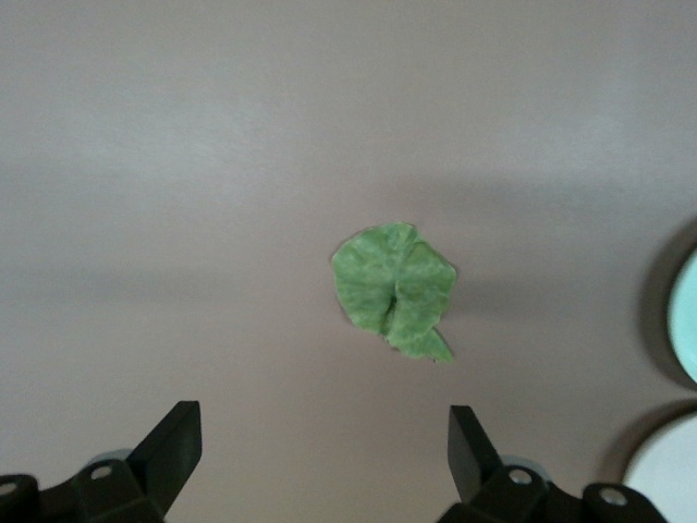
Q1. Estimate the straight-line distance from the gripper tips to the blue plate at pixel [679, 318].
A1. 38.7 centimeters

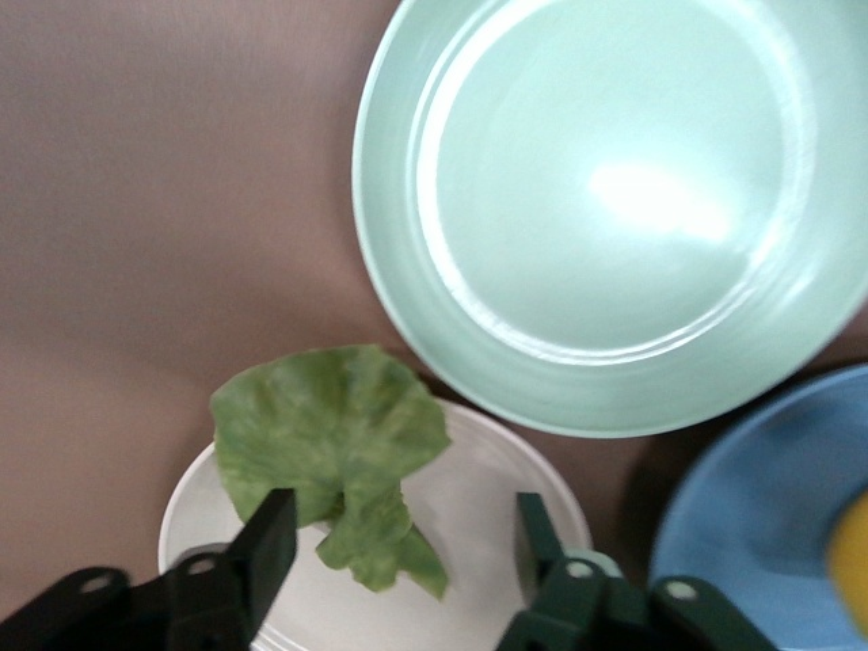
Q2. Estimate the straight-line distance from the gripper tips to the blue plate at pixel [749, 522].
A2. 18.8 centimeters

